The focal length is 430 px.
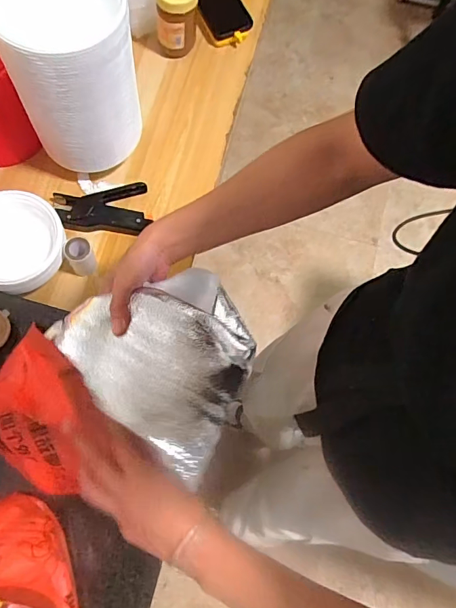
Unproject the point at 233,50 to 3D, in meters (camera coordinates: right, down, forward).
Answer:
(0.001, -0.488, 0.870)

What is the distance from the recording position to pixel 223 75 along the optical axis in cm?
84.8

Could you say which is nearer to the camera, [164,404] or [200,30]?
[164,404]

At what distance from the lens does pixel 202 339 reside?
0.456 m

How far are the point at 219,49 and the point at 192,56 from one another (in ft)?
0.188

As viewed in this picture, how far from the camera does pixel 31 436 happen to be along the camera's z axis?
395 millimetres

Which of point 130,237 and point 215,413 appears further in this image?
point 130,237

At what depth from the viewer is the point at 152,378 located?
0.427 meters

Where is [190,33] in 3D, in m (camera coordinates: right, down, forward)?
(-0.078, -0.490, 0.808)

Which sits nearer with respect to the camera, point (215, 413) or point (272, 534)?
point (215, 413)

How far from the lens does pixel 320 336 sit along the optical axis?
1.906 ft

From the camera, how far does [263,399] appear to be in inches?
33.55

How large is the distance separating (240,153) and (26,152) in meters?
1.172

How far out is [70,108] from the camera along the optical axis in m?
0.566

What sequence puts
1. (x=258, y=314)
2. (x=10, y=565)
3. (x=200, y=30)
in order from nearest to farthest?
(x=10, y=565) < (x=200, y=30) < (x=258, y=314)

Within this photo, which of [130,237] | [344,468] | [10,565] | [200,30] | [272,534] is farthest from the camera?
[272,534]

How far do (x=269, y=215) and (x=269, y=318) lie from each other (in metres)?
1.041

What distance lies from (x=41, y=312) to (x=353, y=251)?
1205 millimetres

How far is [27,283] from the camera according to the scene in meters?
0.611

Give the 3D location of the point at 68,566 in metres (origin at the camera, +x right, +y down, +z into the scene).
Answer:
(-0.179, 0.293, 0.435)

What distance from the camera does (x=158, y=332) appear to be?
445mm

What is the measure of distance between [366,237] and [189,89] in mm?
916
